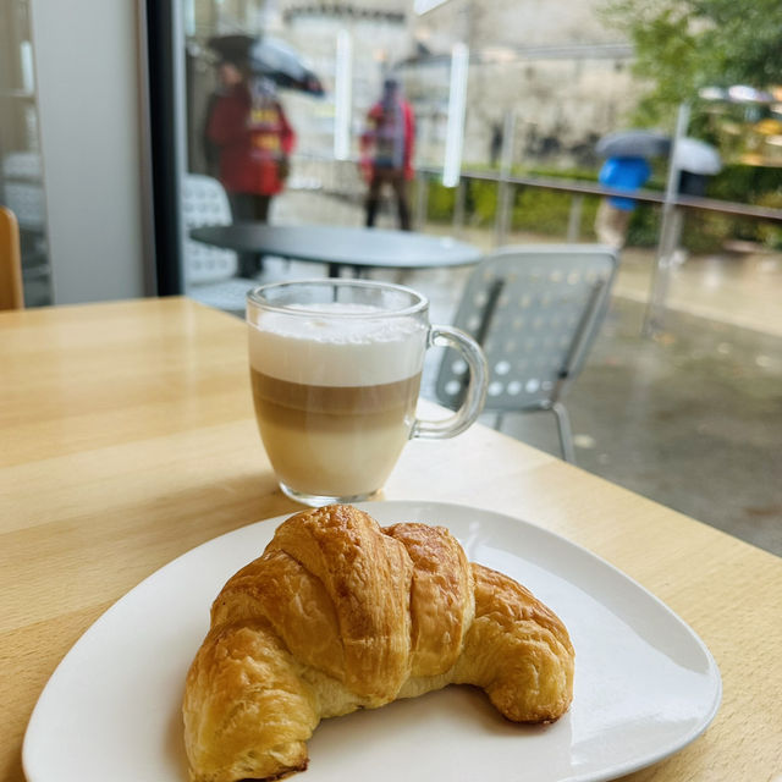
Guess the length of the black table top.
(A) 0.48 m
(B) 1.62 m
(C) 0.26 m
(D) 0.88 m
D
